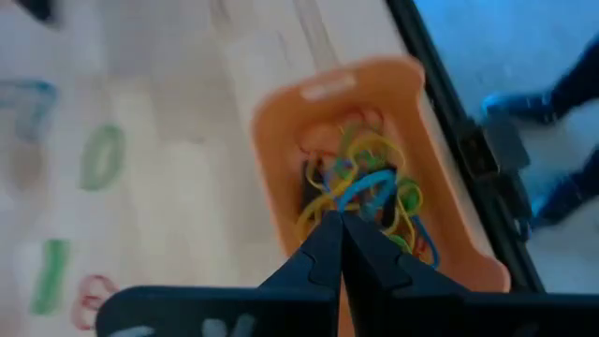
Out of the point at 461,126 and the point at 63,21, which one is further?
the point at 63,21

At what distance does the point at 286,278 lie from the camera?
60 mm

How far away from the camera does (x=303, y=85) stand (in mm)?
243

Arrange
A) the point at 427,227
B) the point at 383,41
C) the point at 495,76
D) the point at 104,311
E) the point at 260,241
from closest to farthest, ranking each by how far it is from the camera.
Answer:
the point at 104,311, the point at 427,227, the point at 260,241, the point at 383,41, the point at 495,76

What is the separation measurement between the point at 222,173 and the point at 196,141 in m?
0.048

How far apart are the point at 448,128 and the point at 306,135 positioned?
0.140 meters

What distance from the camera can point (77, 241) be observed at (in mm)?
326

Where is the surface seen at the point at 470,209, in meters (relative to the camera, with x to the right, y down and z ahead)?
(0.159, 0.035, 0.284)

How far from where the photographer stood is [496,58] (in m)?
0.710

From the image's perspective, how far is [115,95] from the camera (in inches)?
13.85

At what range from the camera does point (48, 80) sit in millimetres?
367

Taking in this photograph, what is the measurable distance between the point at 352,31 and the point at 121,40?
0.908ft

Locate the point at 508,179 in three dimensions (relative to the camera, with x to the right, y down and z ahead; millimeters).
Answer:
(166, 6, 242)

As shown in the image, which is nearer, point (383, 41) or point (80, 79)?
point (383, 41)

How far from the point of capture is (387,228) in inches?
9.83

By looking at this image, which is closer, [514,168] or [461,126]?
[514,168]

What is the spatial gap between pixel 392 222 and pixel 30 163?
0.408 metres

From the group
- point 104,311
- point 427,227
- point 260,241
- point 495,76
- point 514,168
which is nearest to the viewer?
point 104,311

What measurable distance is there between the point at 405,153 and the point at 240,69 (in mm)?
200

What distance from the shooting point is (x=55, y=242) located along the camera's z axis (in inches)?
12.94

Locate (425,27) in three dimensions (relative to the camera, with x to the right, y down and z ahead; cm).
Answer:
(13.1, -15.4, 32.1)

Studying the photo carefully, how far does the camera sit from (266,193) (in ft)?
0.739

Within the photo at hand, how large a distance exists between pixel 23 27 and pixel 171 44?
20.9 cm
